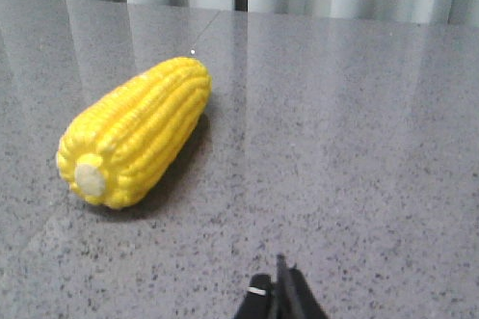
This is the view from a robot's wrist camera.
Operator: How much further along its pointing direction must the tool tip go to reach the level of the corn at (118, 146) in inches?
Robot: 4.6
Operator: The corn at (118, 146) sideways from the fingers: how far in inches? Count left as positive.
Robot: +3.0
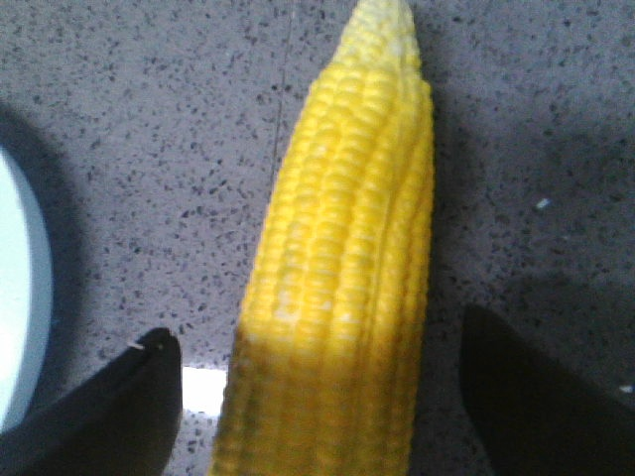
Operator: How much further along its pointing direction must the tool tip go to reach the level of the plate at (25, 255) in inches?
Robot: 2.3
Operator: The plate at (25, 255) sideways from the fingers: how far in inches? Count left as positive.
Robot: +4.1
